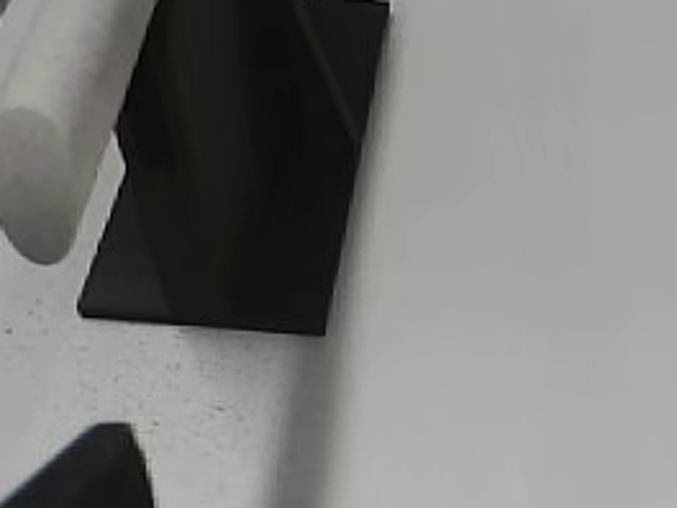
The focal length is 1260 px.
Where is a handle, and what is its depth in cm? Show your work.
Position in the image: (75, 42)
Edge pixels: (29, 21), (138, 58)
Size in pixels = √((138 - 29)² + (58 - 21)²) = 115 px
Physical size ≈ 2.5 cm
Distance = focal length × physical size / size in pixels = 1260 × 2.5 / 115 = 27.4 cm
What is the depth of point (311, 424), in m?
0.379
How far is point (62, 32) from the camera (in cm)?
26.4
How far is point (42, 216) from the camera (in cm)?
25.2
